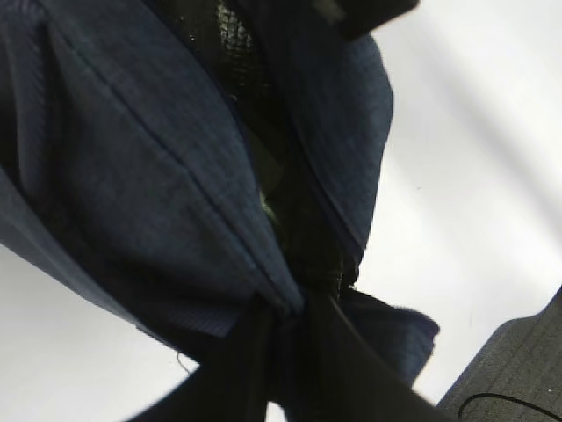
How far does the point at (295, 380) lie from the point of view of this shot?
0.105 m
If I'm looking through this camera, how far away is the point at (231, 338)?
0.090 m
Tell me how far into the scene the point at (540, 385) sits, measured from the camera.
1.512 m
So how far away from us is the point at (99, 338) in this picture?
0.275 m
